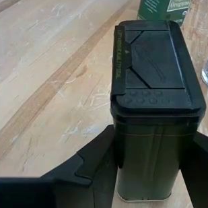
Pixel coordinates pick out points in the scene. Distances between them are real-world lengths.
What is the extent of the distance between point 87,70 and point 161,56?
0.120 m

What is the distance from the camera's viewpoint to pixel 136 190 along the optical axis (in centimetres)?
10.8

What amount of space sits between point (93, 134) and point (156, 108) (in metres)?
0.091

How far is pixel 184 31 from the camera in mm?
260

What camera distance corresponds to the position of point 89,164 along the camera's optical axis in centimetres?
6.7

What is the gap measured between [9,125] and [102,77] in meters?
0.082

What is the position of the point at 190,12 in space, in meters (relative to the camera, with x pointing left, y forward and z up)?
(-0.123, 0.299, 0.131)

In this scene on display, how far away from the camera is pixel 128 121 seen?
69 millimetres

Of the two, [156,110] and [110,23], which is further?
[110,23]

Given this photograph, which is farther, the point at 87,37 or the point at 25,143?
the point at 87,37

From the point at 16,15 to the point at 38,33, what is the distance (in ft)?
0.140

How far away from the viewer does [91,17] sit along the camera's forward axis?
25.8 centimetres

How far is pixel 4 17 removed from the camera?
23.7 centimetres

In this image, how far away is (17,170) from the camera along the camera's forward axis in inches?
5.16

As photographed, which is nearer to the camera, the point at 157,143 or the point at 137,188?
the point at 157,143

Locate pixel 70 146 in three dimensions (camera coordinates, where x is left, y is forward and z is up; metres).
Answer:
(0.021, 0.144, -0.027)

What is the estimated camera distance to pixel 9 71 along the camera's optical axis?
18.4 cm
